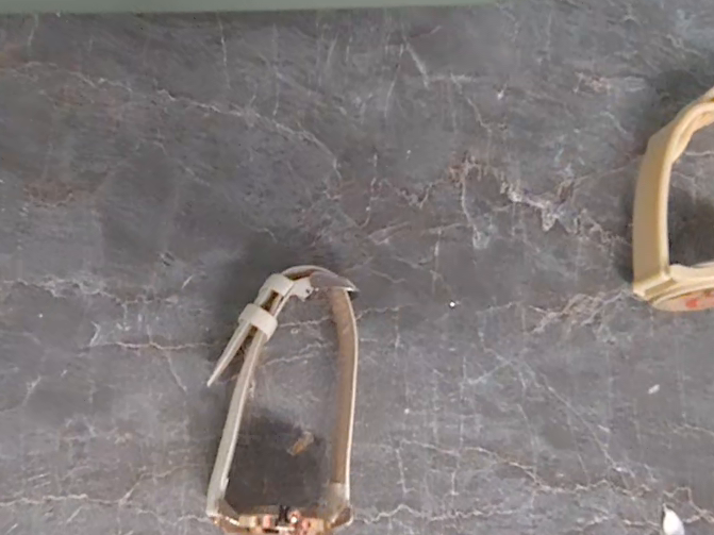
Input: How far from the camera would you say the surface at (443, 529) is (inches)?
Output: Looks like 8.8in.
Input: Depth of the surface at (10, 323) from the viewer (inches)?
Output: It's 7.5in away.
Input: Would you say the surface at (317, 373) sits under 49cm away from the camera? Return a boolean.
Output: True
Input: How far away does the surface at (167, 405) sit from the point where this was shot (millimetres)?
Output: About 202mm from the camera.
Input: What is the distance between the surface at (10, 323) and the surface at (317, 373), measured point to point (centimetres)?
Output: That's roughly 9.3cm.
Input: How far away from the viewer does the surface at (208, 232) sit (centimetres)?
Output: The camera is 21.5cm from the surface at (208, 232).
